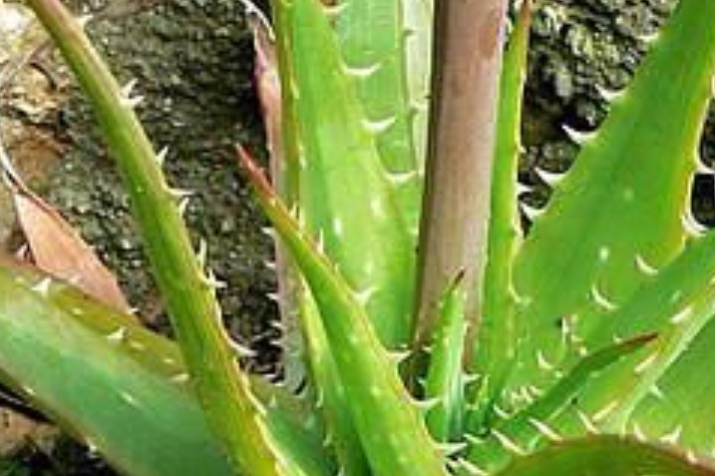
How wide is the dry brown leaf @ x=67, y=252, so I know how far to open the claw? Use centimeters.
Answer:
2.0 cm
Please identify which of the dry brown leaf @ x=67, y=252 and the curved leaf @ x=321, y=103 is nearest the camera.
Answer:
the curved leaf
